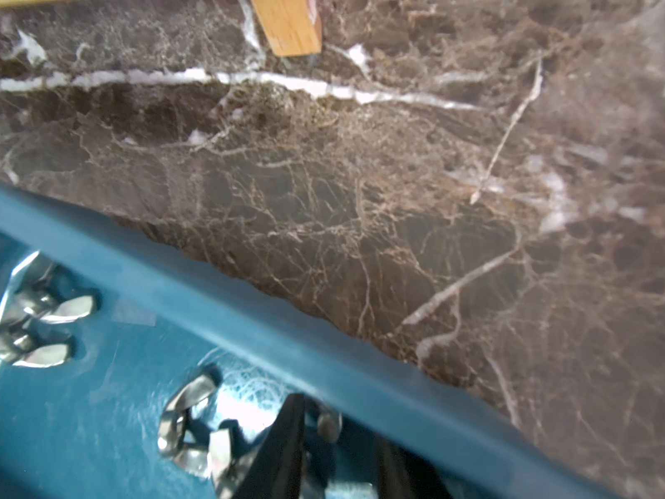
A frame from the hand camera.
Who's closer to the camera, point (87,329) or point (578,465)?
point (578,465)
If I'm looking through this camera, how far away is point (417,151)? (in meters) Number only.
0.103
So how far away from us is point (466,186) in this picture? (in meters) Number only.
0.100
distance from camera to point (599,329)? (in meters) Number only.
0.092
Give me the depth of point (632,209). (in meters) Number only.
0.092
